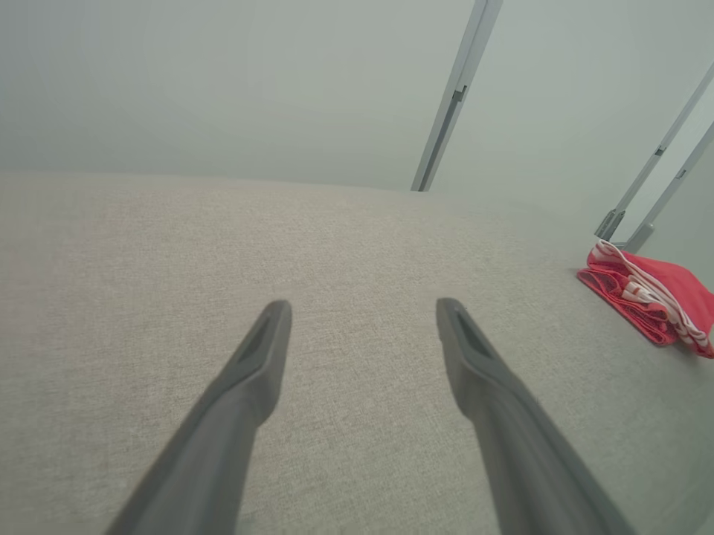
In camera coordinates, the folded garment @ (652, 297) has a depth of 0.388 metres.
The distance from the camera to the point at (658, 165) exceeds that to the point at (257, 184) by 0.834 metres.
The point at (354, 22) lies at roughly 0.669 metres from the camera.
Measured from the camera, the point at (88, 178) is 0.367 metres away.
